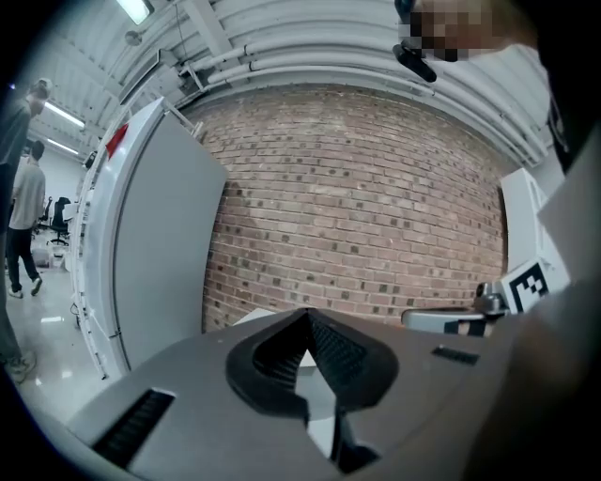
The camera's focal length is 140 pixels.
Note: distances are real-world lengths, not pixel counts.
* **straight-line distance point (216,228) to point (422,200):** 49 inches
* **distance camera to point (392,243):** 26 inches
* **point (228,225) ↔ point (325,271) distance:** 24 inches
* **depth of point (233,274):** 30 inches
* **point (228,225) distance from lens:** 31 inches
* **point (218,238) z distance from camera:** 31 inches
